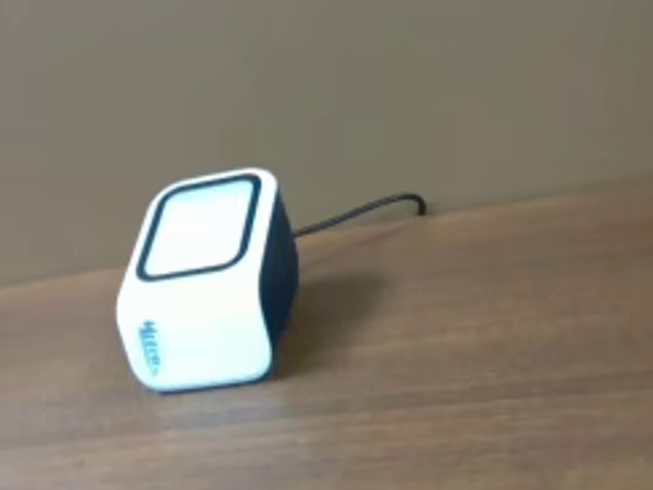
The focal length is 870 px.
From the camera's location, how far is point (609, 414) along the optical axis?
0.388 meters

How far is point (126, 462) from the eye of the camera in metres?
0.467

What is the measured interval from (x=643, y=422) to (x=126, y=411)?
29.2cm

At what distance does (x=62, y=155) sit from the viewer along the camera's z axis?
67.8 cm

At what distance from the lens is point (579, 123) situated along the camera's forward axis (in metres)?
0.583

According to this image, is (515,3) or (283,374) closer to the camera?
(283,374)

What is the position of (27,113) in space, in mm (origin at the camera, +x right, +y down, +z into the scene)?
(-224, -99, 665)

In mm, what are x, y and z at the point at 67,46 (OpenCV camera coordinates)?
(-184, -142, 633)

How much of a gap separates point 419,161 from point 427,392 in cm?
22.4

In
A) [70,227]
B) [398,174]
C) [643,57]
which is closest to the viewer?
[643,57]

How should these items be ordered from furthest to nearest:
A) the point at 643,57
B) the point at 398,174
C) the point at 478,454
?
1. the point at 398,174
2. the point at 643,57
3. the point at 478,454

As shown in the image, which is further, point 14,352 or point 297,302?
point 14,352

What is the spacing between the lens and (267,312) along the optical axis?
494mm

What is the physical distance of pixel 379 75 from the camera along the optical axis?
59.6cm

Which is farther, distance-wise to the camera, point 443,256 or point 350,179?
point 350,179

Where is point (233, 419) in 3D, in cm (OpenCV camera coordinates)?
(-5.0, 9.5, 47.2)

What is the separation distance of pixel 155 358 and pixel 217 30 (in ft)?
0.777

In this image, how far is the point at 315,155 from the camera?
63.4cm

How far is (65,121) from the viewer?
0.663 meters

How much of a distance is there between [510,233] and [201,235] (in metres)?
0.206

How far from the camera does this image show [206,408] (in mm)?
490

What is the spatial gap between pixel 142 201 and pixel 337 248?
0.535ft

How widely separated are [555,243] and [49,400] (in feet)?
1.096
